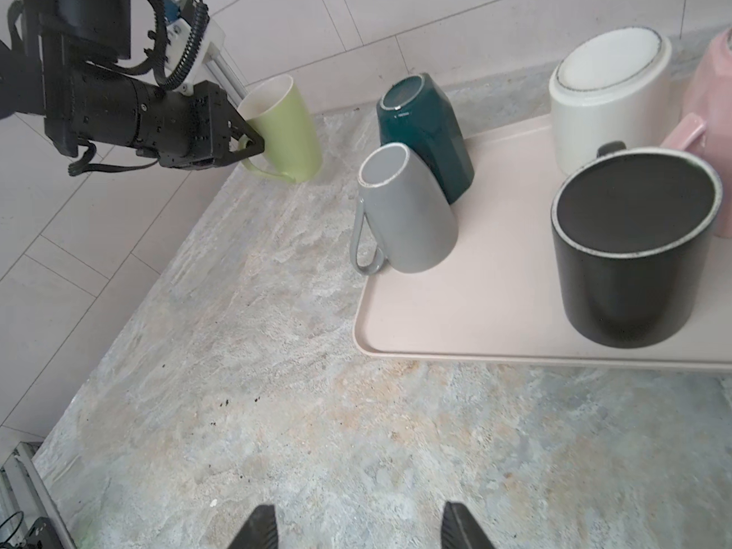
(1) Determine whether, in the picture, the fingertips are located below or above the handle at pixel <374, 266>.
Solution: In the picture, the fingertips are below the handle at pixel <374, 266>.
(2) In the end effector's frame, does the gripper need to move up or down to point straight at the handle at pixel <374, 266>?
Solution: The gripper should go down.
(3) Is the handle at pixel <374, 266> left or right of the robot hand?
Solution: Looks like right.
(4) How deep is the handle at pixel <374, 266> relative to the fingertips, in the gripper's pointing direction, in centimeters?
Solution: About 33.7 cm.
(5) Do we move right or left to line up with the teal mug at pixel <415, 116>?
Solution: Should be right.
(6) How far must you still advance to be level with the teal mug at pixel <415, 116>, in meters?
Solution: About 0.340 m.
